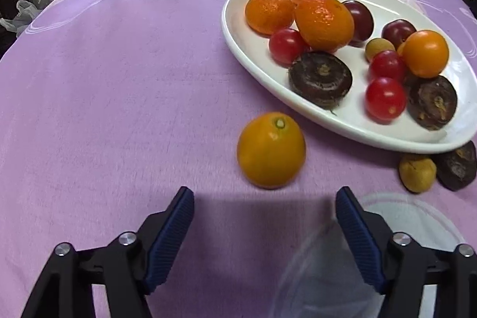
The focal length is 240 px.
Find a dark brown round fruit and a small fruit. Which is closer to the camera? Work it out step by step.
Dark brown round fruit: pixel (321, 77), depth ≈ 14.9 cm
Small fruit: pixel (270, 145), depth ≈ 11.1 cm
Comparison: 11.1 < 14.9
Closer: small fruit
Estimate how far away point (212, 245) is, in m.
0.115
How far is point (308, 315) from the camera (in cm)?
9.6
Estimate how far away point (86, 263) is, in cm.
6.0
